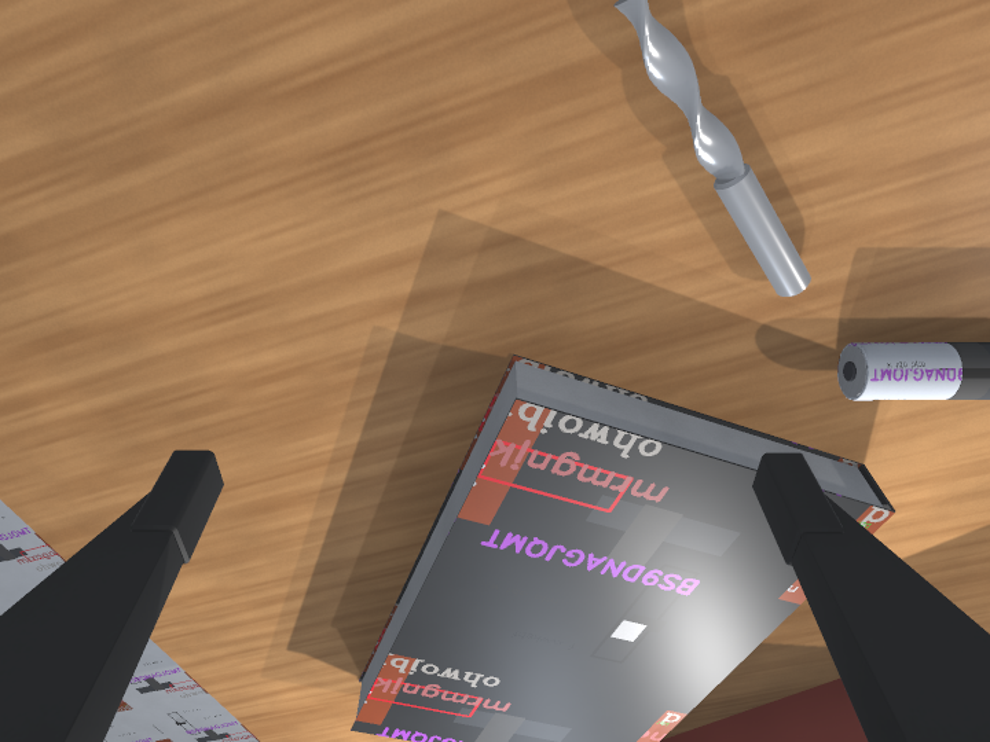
Prompt: Checking: how far is the book from my camera right now?
A) 18 in B) 47 in C) 29 in D) 11 in
Response: D) 11 in

Prompt: Report fingertip-to-drill bit range.
A) 5 in B) 3 in
Response: A) 5 in

Prompt: Relative to the hand, does the battery fall on the left or right?
A) right B) left
Response: A) right

Prompt: Tell me the sideways offset of pixel (x=173, y=103) relative to the end effector.
A) 4 in to the left B) 4 in to the right
Response: A) 4 in to the left

Prompt: Measured only along the gripper's pointing direction, how far away from the fingertips is pixel (x=95, y=381)?
A) 8 in B) 1 in C) 5 in D) 3 in
Response: C) 5 in

Prompt: do i go right to grab the book?
A) Yes B) No
Response: A) Yes

Prompt: Should the end effector go left or right so it's aligned with pixel (x=95, y=381)?
A) right B) left
Response: B) left

Prompt: How far forward until the jaws are level with the battery?
A) 4 in B) 8 in
Response: A) 4 in

